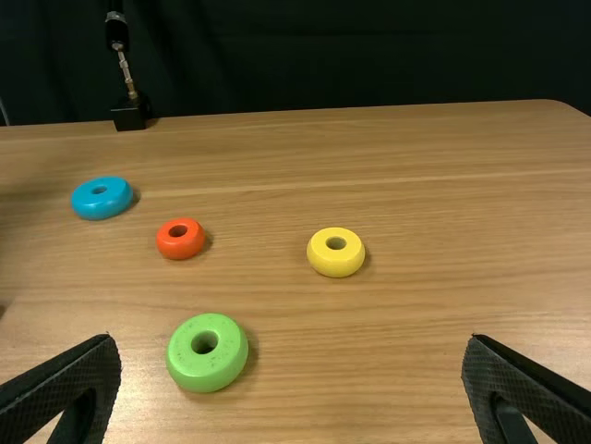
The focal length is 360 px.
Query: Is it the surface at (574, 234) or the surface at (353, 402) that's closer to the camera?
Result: The surface at (353, 402).
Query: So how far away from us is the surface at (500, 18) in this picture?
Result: 59.4 cm.
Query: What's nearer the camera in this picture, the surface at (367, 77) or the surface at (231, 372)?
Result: The surface at (231, 372).
